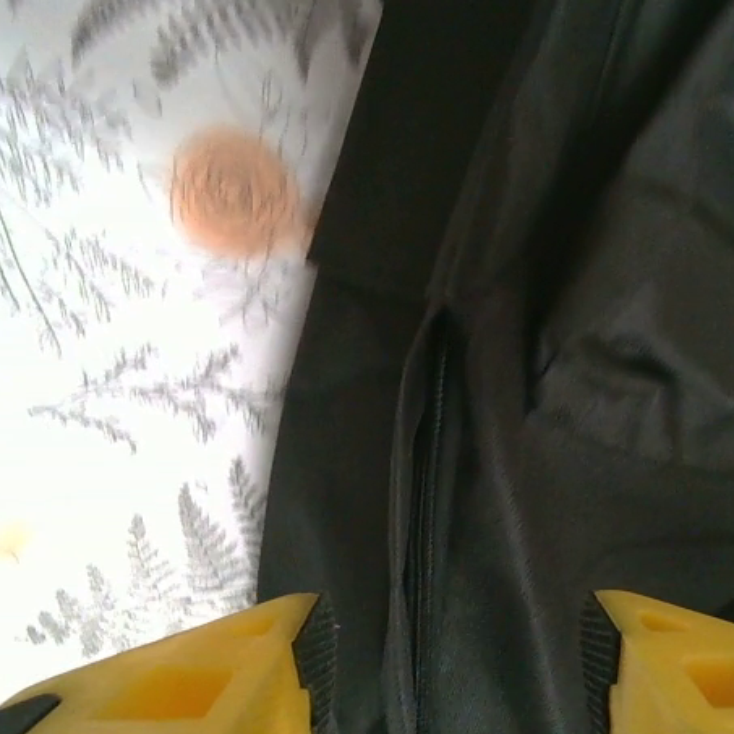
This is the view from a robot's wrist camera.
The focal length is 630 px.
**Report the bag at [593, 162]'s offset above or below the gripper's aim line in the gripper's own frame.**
2.0 in up

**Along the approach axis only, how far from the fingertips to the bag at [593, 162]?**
about 5.3 in

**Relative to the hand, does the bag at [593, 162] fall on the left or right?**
right

